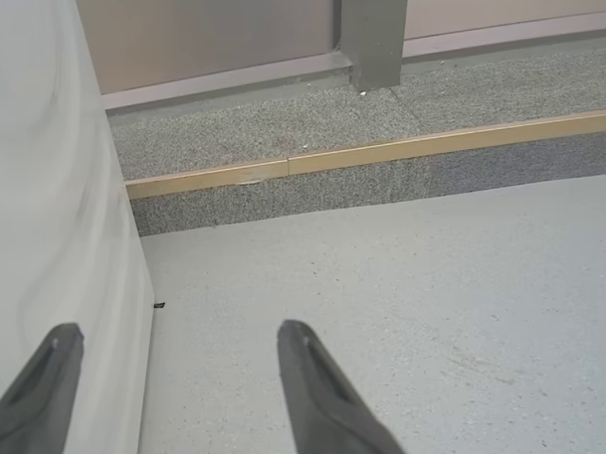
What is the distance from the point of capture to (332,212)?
37.06 inches

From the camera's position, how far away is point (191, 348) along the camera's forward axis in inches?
26.34

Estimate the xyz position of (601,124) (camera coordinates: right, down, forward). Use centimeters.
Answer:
(48.6, -16.8, 95.5)

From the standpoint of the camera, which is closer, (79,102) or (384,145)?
(79,102)

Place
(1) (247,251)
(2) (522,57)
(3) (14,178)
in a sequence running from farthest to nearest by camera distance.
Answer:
(2) (522,57) > (1) (247,251) > (3) (14,178)

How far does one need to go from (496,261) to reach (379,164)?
0.25 m

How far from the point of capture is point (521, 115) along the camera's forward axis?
3.145 feet

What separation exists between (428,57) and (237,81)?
406 mm

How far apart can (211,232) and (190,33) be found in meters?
0.44

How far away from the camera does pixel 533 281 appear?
75.7cm

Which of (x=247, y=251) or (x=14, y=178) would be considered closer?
(x=14, y=178)

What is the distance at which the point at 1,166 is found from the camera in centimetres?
28.4

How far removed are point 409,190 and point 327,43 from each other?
38.9 centimetres

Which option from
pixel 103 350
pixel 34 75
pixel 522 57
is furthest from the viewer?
pixel 522 57

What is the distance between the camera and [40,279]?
32.3cm

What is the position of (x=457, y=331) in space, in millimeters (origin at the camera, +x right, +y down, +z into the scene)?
(192, 136, 682)

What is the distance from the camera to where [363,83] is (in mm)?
1091

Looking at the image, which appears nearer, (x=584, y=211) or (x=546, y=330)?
(x=546, y=330)

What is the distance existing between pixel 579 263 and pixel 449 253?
0.17m

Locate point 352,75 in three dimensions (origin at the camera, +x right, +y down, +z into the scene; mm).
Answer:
(96, -316, 1097)

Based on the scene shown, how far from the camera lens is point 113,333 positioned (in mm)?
500

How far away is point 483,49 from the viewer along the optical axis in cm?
116.0

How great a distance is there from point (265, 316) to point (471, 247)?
0.34 m
